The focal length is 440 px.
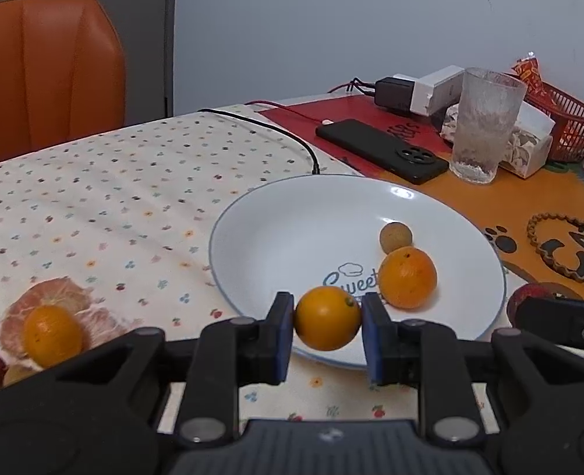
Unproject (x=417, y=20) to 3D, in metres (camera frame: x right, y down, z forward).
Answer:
(0.272, -0.476, 0.839)

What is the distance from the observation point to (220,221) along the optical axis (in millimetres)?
301

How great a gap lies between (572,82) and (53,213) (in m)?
0.82

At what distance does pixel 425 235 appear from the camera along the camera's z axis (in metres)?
0.34

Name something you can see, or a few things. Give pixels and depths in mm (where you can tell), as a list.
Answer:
- dotted tablecloth (73,194): 386 mm
- little brown longan-looking fruit (395,237)
- orange chair (24,73): 771 mm
- black phone (382,157): 484 mm
- red basket (572,128): 514 mm
- peeled citrus (43,315): 220 mm

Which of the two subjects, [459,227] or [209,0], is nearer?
[459,227]

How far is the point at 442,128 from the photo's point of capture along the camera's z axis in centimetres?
60.0

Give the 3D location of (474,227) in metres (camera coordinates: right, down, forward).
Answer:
(0.142, -0.007, 0.318)

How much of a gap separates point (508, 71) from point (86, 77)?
868mm

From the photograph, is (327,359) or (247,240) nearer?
(327,359)

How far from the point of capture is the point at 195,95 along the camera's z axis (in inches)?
69.08

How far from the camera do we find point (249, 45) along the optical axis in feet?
4.42

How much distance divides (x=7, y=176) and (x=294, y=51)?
973mm

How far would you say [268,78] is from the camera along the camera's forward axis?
132.4 cm

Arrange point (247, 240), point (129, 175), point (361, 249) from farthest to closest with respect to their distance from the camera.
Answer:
point (129, 175)
point (361, 249)
point (247, 240)

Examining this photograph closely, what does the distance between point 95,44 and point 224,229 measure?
2.360 ft

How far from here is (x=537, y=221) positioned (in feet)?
1.36

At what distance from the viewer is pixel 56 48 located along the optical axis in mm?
771
